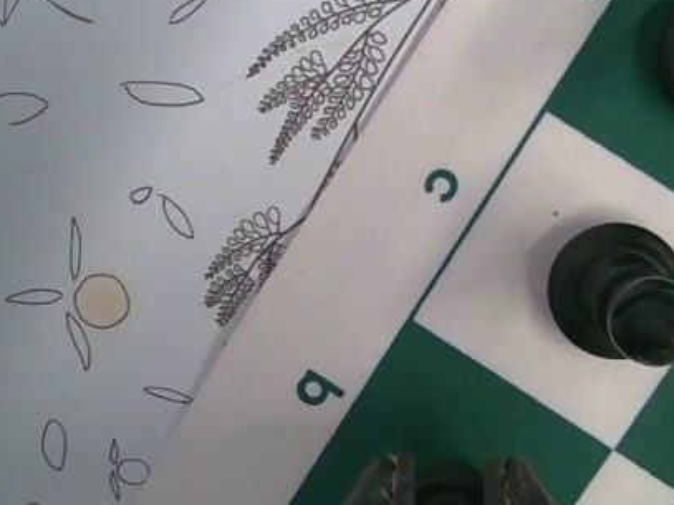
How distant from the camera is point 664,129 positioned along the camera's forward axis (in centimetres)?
9.9

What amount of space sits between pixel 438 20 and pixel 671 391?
0.215 ft

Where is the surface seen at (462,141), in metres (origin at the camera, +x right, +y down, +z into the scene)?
(0.019, -0.017, 0.106)

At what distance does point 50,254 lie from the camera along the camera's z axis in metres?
0.123

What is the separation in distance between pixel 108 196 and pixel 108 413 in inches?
1.39

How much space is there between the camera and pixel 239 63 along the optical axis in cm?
11.3

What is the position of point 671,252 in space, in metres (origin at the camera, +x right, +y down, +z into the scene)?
(0.047, 0.000, 0.096)

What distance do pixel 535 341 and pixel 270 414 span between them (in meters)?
0.043

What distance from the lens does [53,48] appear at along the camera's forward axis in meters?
0.119

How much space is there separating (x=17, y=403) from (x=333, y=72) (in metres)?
0.075

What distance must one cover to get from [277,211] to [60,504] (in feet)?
0.201

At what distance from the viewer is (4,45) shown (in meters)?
0.121

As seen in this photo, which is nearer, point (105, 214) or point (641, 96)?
point (641, 96)

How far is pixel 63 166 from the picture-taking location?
0.121 meters

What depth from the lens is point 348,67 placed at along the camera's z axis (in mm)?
110

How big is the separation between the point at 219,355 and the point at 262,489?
22 mm

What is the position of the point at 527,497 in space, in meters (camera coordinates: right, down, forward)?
(0.021, 0.026, 0.075)

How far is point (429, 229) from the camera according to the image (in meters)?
0.108

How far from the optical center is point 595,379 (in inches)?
4.11
